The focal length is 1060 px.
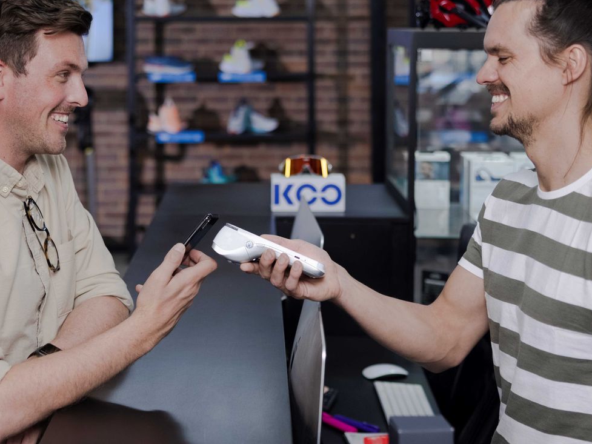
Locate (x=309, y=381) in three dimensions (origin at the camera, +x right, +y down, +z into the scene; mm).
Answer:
(20, 241, 1621)

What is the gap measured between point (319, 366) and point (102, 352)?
34cm

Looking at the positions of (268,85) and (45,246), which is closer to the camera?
(45,246)

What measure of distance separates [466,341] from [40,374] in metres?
0.84

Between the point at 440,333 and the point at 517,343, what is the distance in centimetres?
21

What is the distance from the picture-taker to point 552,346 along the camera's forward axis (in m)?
1.73

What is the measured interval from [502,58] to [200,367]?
2.46 feet

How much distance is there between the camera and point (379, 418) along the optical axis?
289 cm

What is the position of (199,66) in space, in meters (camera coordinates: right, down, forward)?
(-0.76, -1.22, 8.25)

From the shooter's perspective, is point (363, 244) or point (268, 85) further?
point (268, 85)

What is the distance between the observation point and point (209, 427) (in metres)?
1.59

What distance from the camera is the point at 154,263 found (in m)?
2.57

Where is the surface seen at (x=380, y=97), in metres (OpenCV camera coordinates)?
(0.61, -0.91, 7.84)

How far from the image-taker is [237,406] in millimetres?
1693

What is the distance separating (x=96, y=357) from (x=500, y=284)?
0.71 metres

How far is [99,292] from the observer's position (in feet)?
6.74

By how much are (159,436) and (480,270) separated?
2.42ft

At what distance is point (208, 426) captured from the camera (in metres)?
1.60

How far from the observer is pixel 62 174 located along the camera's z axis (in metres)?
2.10

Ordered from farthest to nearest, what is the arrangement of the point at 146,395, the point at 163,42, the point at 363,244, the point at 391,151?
the point at 163,42 → the point at 391,151 → the point at 363,244 → the point at 146,395

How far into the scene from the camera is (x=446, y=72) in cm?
384

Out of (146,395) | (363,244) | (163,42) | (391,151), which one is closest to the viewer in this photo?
(146,395)

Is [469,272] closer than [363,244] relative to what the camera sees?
Yes
